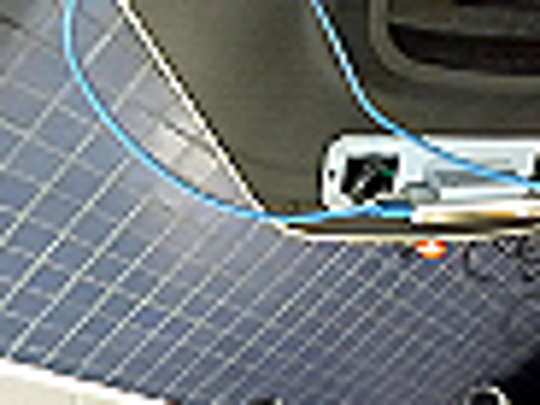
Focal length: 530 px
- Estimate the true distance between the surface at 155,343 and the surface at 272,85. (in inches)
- Straight line: 24.6in.
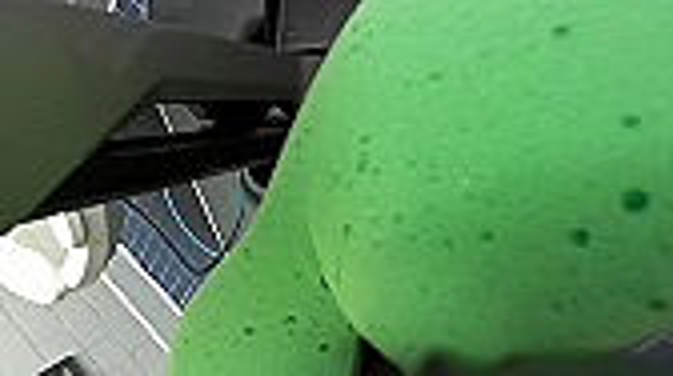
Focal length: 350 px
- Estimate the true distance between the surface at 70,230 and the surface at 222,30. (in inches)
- Straight line: 15.3in.
